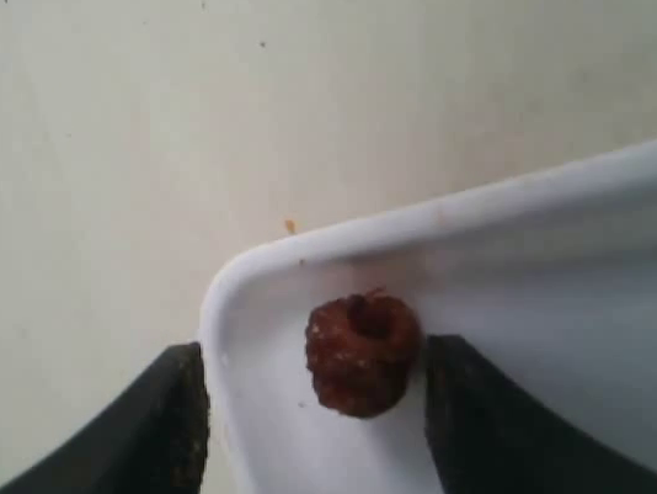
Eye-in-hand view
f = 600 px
### If I'm looking through this camera, how far away is the white tray seen at (431,219) in cm?
around 12.0 centimeters

### So how far away from us is point (64,372) in this picture in cm?
around 21.7 centimeters

### What depth would a depth sensor at the camera report for point (517,356) in cm?
around 12.1 centimeters

### So how far away from us is point (179,134) in this picture in cm?
around 16.0 centimeters

### Please compute the straight-line distance between point (231,41) and the white tray seen at (431,219). Give it in cm.
around 6.6 centimeters

